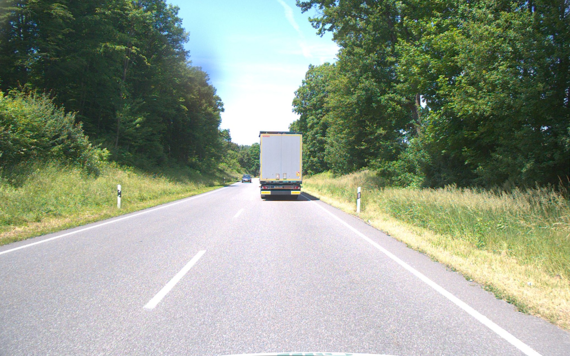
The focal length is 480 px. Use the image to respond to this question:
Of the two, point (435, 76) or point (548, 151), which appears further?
point (435, 76)

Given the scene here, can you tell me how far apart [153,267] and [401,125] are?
24949 mm

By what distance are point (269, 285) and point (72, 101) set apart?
1902 inches

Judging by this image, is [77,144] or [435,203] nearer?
[435,203]

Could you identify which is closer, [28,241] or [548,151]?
[28,241]

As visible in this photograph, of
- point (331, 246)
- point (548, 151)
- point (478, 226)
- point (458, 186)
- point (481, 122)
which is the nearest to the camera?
point (331, 246)

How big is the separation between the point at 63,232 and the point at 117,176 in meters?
21.3

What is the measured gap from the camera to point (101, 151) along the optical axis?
1470 inches

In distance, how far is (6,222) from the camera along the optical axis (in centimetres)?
1410

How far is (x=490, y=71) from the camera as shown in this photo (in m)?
14.6

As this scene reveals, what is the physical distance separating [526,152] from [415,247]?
23.0 ft

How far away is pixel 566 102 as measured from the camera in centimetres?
1377

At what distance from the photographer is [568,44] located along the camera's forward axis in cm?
1243

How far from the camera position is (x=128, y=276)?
724 cm

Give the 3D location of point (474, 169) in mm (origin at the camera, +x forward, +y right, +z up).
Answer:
(16501, 6368, 180)

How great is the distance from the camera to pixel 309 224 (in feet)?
49.1

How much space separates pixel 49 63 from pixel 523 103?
4351 centimetres

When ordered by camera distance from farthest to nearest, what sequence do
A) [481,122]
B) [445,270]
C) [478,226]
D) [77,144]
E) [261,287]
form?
[77,144]
[481,122]
[478,226]
[445,270]
[261,287]

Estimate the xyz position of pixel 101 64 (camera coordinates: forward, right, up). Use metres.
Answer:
(45.25, -17.76, 9.95)

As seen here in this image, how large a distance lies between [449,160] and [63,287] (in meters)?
17.8

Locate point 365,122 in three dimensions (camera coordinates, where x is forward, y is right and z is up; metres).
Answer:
(51.91, 8.16, 5.44)

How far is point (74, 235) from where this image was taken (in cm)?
1196

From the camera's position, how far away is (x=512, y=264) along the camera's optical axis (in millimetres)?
8606
